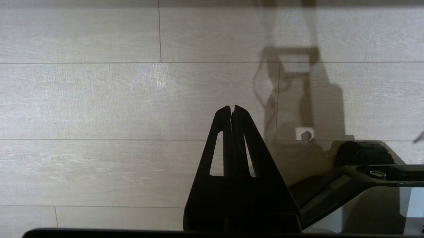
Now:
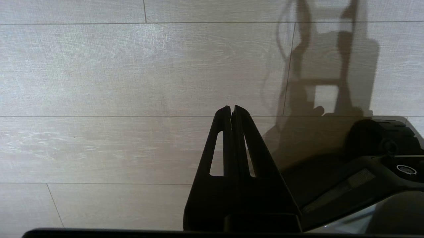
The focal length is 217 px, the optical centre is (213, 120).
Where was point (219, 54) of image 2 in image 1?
[219, 87]
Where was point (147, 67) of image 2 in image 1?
[159, 97]
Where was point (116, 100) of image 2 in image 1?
[130, 125]
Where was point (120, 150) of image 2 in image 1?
[129, 172]
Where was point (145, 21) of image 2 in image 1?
[160, 61]
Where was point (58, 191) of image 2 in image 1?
[63, 215]
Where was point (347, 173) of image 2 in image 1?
[330, 180]
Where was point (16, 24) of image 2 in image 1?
[58, 64]
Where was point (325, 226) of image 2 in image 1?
[312, 225]
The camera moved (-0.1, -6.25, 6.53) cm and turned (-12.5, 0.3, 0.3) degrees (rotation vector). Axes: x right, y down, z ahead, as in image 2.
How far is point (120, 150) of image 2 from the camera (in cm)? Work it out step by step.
Match in image 1: (129, 172)
Lens distortion: small
With the camera's turn undone = (129, 172) rotated by (12.5, -0.3, -0.3) degrees = (130, 124)
Parallax in y = 124 − 150 = -26 px
Pixels from centre = 124 − 120 = 4 px
Depth = (focal length × move down − pixels from centre × move ahead) ÷ parallax = (217 × (-6.25) − 4 × 6.53) ÷ (-26) = (-1356.25 − 26.12) ÷ (-26) = -1382.37 ÷ (-26) = 53.2 cm
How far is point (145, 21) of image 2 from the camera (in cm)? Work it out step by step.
Match in image 1: (160, 61)
Lens distortion: small
With the camera's turn undone = (160, 61) rotated by (12.5, -0.3, -0.3) degrees = (153, 6)
Parallax in y = 6 − 21 = -15 px
Pixels from centre = 6 − 120 = -114 px
Depth = (focal length × move down − pixels from centre × move ahead) ÷ parallax = (217 × (-6.25) − (-114) × 6.53) ÷ (-15) = (-1356.25 − (-744.42)) ÷ (-15) = -611.83 ÷ (-15) = 40.8 cm
